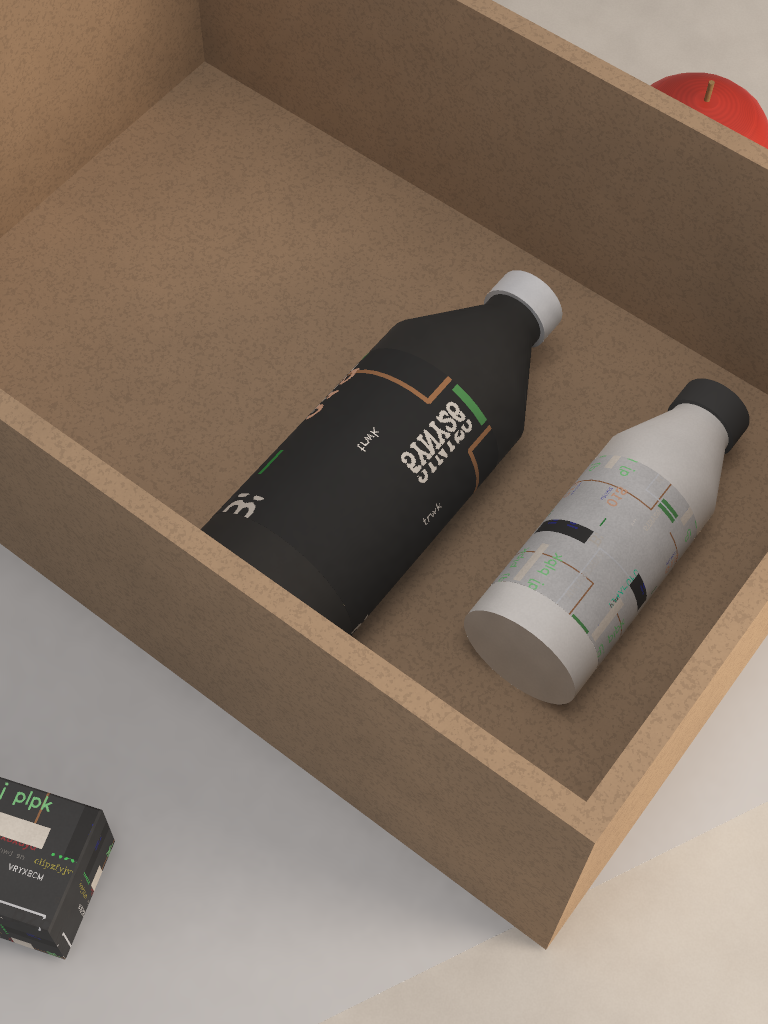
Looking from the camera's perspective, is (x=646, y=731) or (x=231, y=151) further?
(x=231, y=151)

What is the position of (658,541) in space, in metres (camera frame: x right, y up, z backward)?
(0.102, -0.011, -0.573)

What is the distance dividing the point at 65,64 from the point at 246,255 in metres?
0.111

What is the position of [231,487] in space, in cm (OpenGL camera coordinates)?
(-6.2, 1.0, -63.0)

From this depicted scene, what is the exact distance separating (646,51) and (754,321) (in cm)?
20.1

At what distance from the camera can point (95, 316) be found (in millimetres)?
671

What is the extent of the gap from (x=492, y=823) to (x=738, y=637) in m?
0.095

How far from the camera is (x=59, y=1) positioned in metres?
0.634

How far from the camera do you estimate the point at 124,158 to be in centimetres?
71.6

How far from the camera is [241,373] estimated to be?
658 millimetres

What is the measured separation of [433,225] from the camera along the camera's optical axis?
0.701 m

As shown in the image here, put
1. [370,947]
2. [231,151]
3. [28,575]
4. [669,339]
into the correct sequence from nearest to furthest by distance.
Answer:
[370,947] < [28,575] < [669,339] < [231,151]

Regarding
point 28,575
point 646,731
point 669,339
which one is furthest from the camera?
point 669,339

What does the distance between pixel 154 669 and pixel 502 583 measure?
13.8cm

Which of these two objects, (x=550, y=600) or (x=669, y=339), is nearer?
(x=550, y=600)

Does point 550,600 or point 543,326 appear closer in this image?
point 550,600

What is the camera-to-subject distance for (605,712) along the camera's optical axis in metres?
0.585

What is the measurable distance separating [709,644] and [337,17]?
337 millimetres

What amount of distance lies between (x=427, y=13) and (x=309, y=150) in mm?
116

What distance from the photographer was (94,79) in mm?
683

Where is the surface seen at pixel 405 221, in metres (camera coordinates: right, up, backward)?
(0.010, 0.132, -0.702)

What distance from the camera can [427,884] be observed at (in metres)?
0.553

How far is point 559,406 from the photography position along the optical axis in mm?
653
